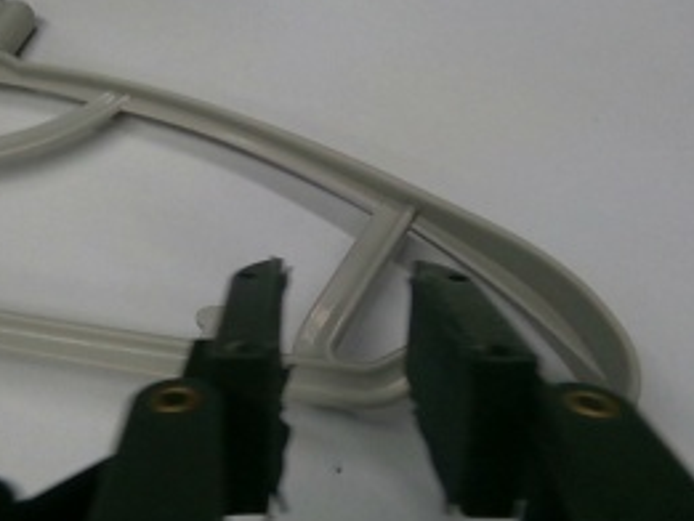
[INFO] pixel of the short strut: (362, 269)
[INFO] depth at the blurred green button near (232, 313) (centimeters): Not in frame.
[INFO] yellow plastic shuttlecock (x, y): Not in view.
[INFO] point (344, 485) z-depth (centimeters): 13.5
